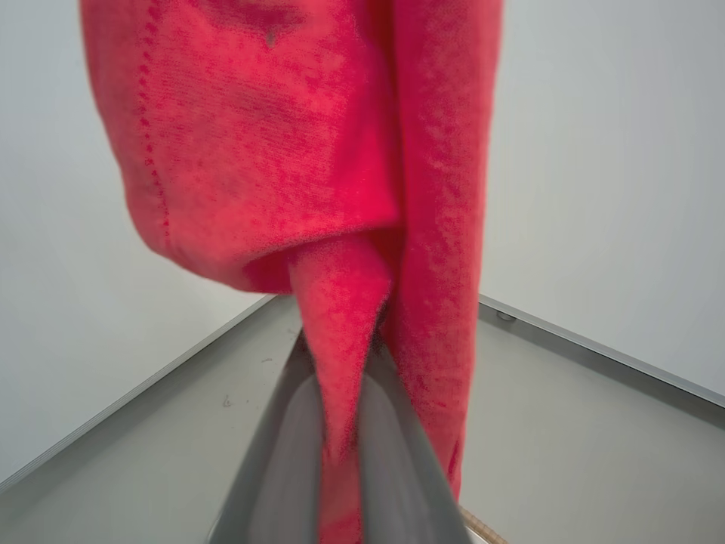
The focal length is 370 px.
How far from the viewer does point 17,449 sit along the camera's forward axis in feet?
1.410

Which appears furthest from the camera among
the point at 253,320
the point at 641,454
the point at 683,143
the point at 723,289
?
the point at 253,320

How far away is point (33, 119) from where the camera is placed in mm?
331

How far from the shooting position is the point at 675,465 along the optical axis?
56.3 centimetres

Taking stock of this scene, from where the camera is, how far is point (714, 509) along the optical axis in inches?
20.22

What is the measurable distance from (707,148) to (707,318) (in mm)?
229

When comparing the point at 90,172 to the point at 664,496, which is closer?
the point at 90,172

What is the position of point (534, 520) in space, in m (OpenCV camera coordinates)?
(0.224, 0.325, 0.499)

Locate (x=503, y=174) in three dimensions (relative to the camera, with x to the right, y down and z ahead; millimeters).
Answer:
(212, -148, 581)

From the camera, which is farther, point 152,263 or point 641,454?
point 641,454

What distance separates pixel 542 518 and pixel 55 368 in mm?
667

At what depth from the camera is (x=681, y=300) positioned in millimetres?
527

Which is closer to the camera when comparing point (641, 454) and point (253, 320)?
point (641, 454)

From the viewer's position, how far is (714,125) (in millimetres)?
421

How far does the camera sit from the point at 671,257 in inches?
20.05

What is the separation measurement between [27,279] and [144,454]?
32.4 centimetres

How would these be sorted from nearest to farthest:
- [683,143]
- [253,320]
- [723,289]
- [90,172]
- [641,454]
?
[90,172], [683,143], [723,289], [641,454], [253,320]

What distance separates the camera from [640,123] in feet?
1.500

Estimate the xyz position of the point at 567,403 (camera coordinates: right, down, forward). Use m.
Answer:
(0.338, 0.218, 0.642)

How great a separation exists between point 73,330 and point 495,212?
0.637 meters

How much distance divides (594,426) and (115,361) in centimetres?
74.0

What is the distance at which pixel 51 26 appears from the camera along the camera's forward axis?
31.7 cm

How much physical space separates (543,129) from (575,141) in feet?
0.139
